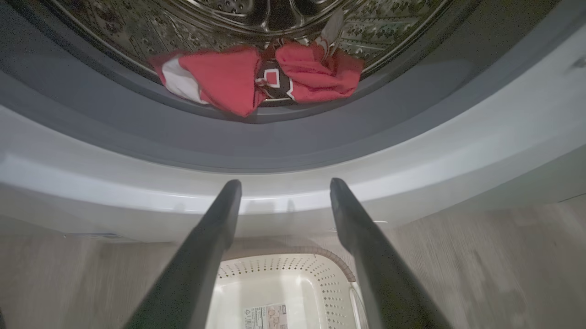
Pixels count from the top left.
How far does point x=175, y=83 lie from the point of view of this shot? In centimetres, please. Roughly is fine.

About 22 centimetres.

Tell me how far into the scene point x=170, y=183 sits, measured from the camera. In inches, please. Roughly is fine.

About 10 inches.

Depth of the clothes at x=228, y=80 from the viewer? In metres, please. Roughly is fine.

About 0.22 metres.

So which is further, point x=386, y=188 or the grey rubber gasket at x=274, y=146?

Point x=386, y=188.

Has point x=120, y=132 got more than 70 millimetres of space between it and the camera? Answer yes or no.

Yes.

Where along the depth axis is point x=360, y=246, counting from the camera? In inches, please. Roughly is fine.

About 3 inches.

